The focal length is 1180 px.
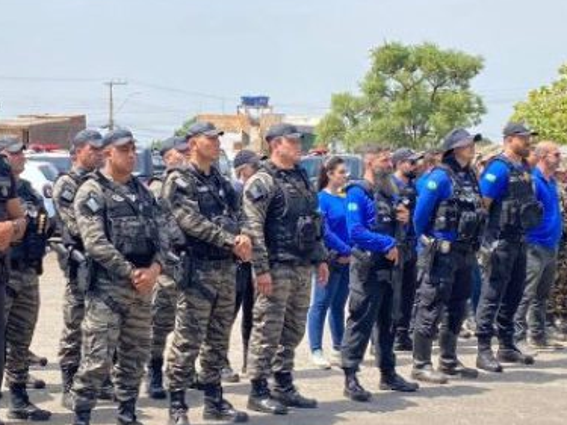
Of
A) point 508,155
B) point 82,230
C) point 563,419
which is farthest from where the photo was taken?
point 508,155

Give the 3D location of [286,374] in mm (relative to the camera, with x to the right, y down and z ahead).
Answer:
(22, 1160, 8431)

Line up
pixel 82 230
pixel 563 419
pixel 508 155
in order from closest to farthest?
pixel 82 230, pixel 563 419, pixel 508 155

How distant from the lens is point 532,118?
4629cm

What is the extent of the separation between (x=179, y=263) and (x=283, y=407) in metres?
1.47

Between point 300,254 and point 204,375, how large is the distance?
3.61 feet

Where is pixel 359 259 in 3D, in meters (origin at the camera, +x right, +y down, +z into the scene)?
(0.57, 0.36, 9.00)

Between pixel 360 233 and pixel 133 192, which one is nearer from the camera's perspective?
pixel 133 192

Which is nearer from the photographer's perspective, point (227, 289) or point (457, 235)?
point (227, 289)

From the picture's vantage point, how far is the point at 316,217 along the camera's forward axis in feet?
27.6

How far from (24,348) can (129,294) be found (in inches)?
53.7

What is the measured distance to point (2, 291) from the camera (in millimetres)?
6494

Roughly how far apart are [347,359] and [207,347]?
1.41m

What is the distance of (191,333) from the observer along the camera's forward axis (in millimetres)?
7635

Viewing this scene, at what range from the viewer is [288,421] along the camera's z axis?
798cm

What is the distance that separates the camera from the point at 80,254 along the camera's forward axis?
7.13 meters

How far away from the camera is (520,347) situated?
1152cm

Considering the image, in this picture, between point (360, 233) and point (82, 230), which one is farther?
point (360, 233)

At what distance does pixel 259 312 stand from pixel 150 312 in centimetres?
125

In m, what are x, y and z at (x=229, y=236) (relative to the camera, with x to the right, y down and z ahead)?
(-0.35, 0.16, 7.58)

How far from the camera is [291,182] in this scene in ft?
27.3

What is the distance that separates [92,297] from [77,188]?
2.55 ft

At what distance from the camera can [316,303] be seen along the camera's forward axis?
10253 mm
